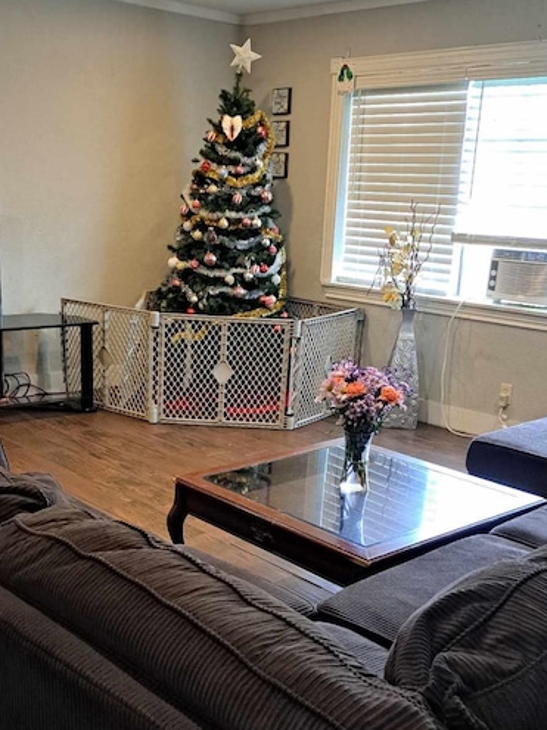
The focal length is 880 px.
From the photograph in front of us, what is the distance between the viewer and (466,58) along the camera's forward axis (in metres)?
5.15

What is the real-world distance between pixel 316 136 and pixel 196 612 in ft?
17.1

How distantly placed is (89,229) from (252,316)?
4.14 feet

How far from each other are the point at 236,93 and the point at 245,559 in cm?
327

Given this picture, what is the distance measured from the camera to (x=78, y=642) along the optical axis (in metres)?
1.13

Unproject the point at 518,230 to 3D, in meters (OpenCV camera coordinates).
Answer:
(1.34, -0.73, 5.08)

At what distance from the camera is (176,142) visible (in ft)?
20.2

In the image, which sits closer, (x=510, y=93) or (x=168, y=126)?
(x=510, y=93)

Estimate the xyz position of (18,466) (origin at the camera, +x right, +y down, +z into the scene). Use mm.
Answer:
(-1245, 495, 4181)

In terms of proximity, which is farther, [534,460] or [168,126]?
[168,126]

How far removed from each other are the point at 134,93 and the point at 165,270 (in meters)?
1.16

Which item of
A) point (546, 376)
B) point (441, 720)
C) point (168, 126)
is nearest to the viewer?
point (441, 720)

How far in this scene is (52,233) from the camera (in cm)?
554

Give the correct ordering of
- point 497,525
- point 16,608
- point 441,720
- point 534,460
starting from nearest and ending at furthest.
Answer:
point 441,720
point 16,608
point 497,525
point 534,460

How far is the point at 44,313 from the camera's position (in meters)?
5.53

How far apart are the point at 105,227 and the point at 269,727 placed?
5.19m

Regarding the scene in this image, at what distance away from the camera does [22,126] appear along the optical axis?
531 centimetres

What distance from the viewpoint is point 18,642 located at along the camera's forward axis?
117cm

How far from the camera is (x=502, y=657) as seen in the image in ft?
3.48

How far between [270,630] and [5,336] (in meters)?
4.65

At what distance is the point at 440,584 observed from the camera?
2143 millimetres

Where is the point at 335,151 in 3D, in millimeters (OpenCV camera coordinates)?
(385, -1354, 5852)

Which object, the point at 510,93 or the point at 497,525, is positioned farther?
the point at 510,93
